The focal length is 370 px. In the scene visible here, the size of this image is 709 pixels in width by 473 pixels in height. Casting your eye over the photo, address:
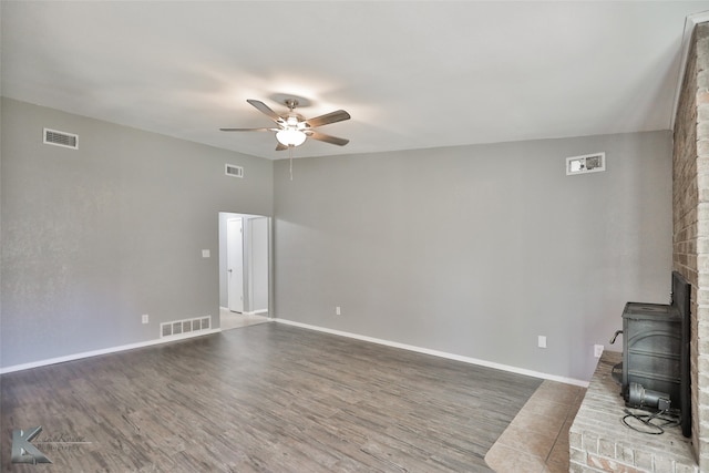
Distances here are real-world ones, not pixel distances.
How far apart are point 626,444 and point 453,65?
2563 millimetres

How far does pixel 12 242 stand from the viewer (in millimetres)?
3812

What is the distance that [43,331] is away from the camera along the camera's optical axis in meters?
4.05

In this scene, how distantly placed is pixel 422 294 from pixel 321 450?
2.68m

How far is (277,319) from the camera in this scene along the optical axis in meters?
6.50

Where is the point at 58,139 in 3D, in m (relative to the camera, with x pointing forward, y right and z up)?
(4.12, -3.35, 1.10)

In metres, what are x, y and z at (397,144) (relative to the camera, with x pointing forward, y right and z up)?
(4.81, 0.56, 1.21)

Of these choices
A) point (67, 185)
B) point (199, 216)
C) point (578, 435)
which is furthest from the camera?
point (199, 216)

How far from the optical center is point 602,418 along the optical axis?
7.52 feet

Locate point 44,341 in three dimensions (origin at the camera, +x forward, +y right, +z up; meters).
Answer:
(4.05, -3.44, -1.17)

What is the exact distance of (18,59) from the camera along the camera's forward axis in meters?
2.84

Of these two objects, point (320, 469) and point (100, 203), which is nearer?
point (320, 469)

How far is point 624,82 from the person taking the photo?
2697mm

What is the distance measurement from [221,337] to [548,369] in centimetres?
436

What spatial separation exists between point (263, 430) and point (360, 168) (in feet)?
12.3

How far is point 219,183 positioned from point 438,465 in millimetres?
4864

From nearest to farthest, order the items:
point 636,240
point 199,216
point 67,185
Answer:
point 636,240 < point 67,185 < point 199,216

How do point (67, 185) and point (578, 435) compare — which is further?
point (67, 185)

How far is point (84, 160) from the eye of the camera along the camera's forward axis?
4352 millimetres

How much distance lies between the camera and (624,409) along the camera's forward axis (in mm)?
2385

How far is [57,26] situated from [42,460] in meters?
2.80

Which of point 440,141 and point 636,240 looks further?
point 440,141

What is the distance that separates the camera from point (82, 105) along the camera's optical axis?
153 inches
